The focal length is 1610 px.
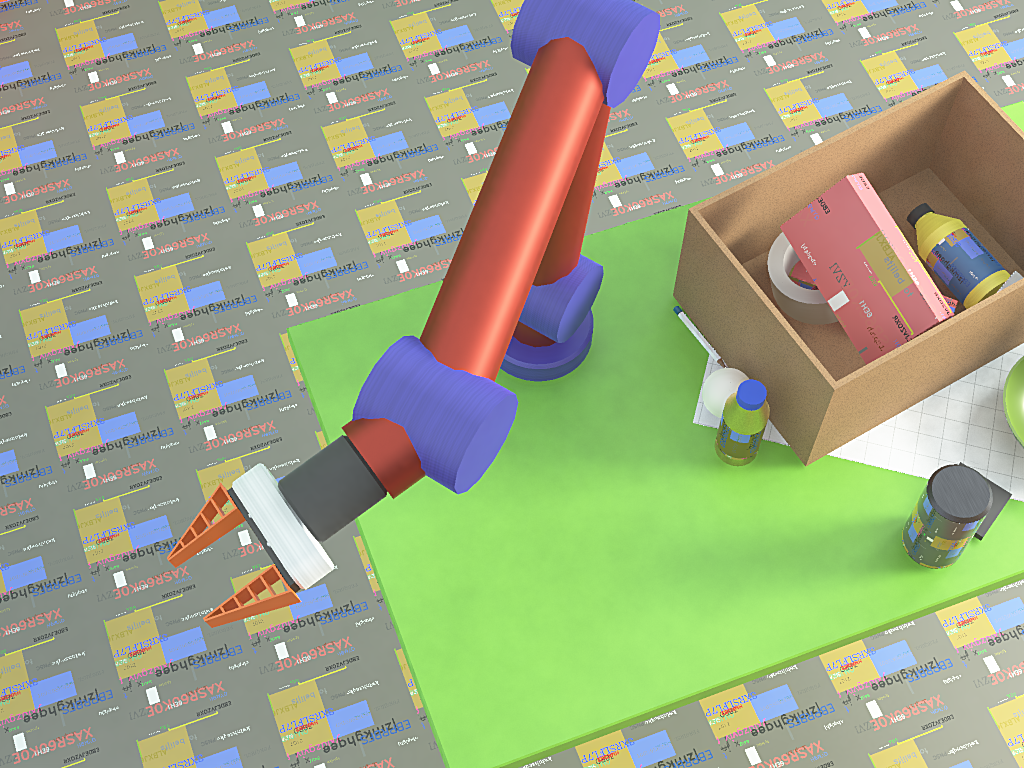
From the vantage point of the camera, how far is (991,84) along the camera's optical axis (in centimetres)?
298.9

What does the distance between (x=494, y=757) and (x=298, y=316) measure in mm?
1263

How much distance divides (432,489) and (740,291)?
0.39 meters

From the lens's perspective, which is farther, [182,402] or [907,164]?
[182,402]

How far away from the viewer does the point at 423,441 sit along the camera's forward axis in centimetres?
130.4

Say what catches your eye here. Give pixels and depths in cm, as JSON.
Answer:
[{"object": "box", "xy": [865, 268], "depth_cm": 169.8}, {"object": "bottle", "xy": [956, 256], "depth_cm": 183.7}]

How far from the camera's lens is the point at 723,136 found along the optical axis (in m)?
2.92

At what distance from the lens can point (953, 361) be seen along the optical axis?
176.0 cm

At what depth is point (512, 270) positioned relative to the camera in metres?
1.36

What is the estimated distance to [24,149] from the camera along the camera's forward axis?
2884mm

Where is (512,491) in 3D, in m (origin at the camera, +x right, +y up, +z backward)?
(0.001, -0.117, -1.747)

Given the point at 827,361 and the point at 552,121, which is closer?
the point at 552,121

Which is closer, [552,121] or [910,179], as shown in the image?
[552,121]

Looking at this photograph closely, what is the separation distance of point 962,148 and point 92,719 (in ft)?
4.78

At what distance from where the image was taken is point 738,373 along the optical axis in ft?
5.78

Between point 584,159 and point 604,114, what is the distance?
0.05 meters

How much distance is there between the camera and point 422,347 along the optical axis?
133.7 cm

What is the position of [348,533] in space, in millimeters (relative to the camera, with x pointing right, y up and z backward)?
(-255, -234, -2517)
